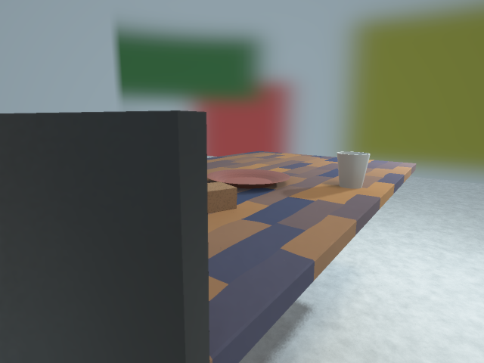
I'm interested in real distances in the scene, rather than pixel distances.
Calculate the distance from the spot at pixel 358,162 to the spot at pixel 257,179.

Approx. 10 in

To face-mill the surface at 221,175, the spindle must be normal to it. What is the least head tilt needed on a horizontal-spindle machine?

Approx. 70°

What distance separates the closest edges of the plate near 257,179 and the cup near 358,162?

Approx. 5 in

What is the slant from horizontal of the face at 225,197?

Approx. 90°

